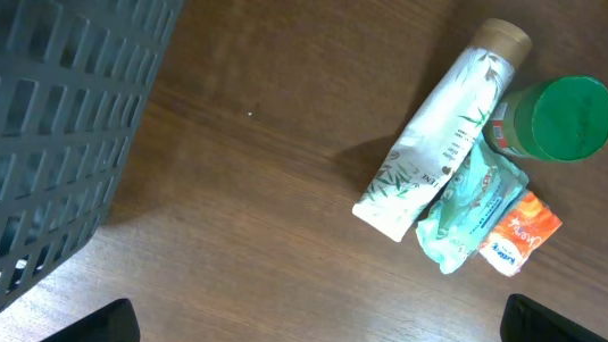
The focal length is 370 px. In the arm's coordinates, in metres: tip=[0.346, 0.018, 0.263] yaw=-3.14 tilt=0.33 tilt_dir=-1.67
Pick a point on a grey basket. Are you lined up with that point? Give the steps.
Grey basket: at (63, 42)
Where the gripper would land: (311, 186)
Gap right in the picture ≈ -0.120 m
Gap up in the picture ≈ 0.090 m
Picture right, in the arm's axes = (cos(yaw), sin(yaw)) = (cos(-3.14), sin(-3.14)) = (-1.000, -0.002)
Picture up, in the arm's axes = (-sin(yaw), cos(yaw)) = (0.002, -1.000)
Move = gap right × picture right + gap up × picture up = -0.120 × (-1.000, -0.002) + 0.090 × (0.002, -1.000) = (0.120, -0.090) m
Target = tip + move = (0.346, 0.018) + (0.120, -0.090) = (0.466, -0.072) m
Distance to move = √(0.120² + (-0.090)²) = 0.150 m
Lined up (within 0.02 m)? 0.150 ≥ 0.02, so no
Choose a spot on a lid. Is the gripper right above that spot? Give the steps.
Lid: at (573, 117)
Where the gripper would land: (311, 186)
Gap right in the picture ≈ 0.199 m
Gap up in the picture ≈ 0.066 m
Picture right, in the arm's axes = (cos(yaw), sin(yaw)) = (cos(-3.14), sin(-3.14)) = (-1.000, -0.002)
Picture up, in the arm's axes = (-sin(yaw), cos(yaw)) = (0.002, -1.000)
Move = gap right × picture right + gap up × picture up = 0.199 × (-1.000, -0.002) + 0.066 × (0.002, -1.000) = (-0.199, -0.066) m
Target = tip + move = (0.346, 0.018) + (-0.199, -0.066) = (0.147, -0.048) m
Distance to move = √((-0.199)² + (-0.066)²) = 0.210 m
Lined up (within 0.02 m)? 0.210 ≥ 0.02, so no
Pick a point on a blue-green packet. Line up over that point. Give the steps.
Blue-green packet: at (486, 185)
Where the gripper would land: (311, 186)
Gap right in the picture ≈ 0.156 m
Gap up in the picture ≈ 0.008 m
Picture right, in the arm's axes = (cos(yaw), sin(yaw)) = (cos(-3.14), sin(-3.14)) = (-1.000, -0.002)
Picture up, in the arm's axes = (-sin(yaw), cos(yaw)) = (0.002, -1.000)
Move = gap right × picture right + gap up × picture up = 0.156 × (-1.000, -0.002) + 0.008 × (0.002, -1.000) = (-0.156, -0.008) m
Target = tip + move = (0.346, 0.018) + (-0.156, -0.008) = (0.190, 0.010) m
Distance to move = √((-0.156)² + (-0.008)²) = 0.156 m
Lined up to begin with (within 0.02 m)? 0.156 ≥ 0.02, so no
